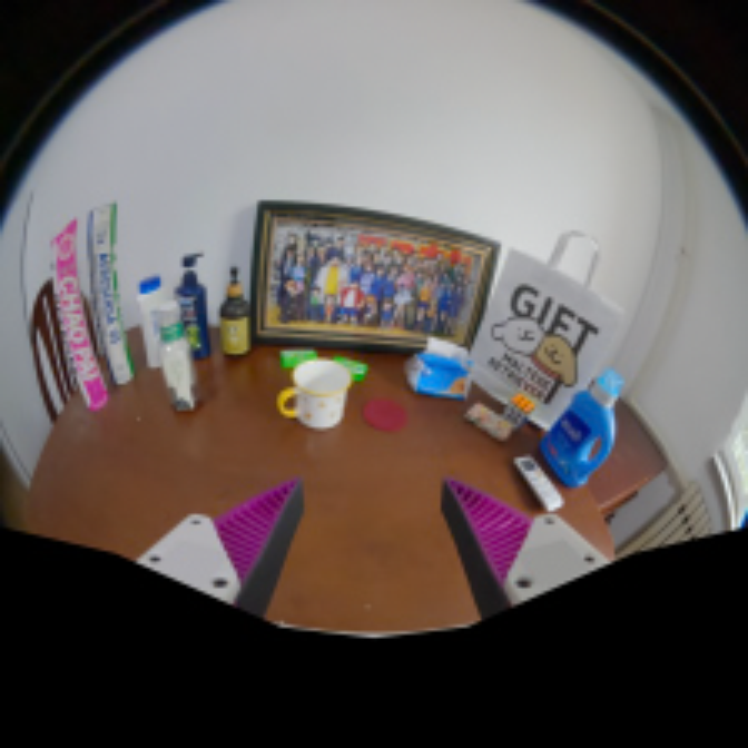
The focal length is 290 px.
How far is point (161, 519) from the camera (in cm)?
28.0
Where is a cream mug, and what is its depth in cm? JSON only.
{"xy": [315, 405], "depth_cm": 45.8}
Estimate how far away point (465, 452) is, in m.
0.514
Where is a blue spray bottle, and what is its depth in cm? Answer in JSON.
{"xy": [192, 298], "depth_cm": 49.0}
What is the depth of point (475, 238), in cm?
64.0
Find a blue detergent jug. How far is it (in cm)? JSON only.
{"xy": [589, 419], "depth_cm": 42.8}
